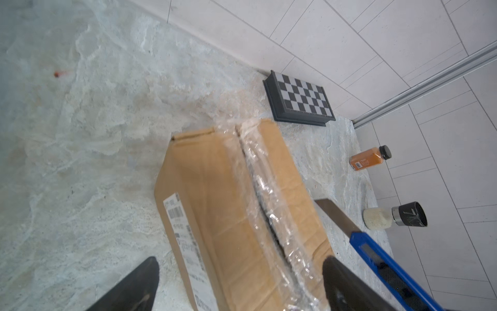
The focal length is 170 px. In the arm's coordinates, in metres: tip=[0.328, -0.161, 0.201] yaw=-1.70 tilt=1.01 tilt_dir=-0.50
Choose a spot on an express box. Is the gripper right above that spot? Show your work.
Express box: at (236, 215)
Going straight down, the gripper lands at: (208, 263)
Gap right in the image ~ 0.020 m
Gap up in the image ~ 0.034 m
Image right, in the arm's axes = (cos(yaw), sin(yaw)) = (cos(-1.70), sin(-1.70)) = (-0.129, -0.992)
Image up, in the arm's axes = (-sin(yaw), cos(yaw)) = (0.992, -0.129)
Move = gap right * image right + gap up * image up = 0.020 * (-0.129, -0.992) + 0.034 * (0.992, -0.129) = (0.031, -0.024) m
Target = tip + move = (0.328, -0.161) + (0.031, -0.024) = (0.359, -0.185) m
Distance to move = sqrt(0.031**2 + (-0.024)**2) = 0.039 m
Lined up (within 0.02 m)? 0.039 >= 0.02, so no
